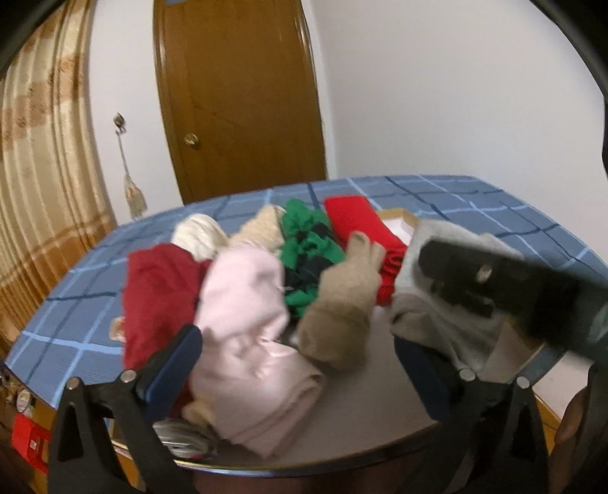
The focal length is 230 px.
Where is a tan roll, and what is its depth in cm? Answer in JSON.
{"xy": [342, 304], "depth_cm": 13.2}
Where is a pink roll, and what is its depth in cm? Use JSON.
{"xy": [247, 319], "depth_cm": 12.9}
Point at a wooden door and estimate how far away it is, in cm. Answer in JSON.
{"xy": [236, 95], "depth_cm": 101.0}
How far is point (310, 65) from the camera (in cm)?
105.1
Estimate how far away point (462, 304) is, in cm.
7.7
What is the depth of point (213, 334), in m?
0.120
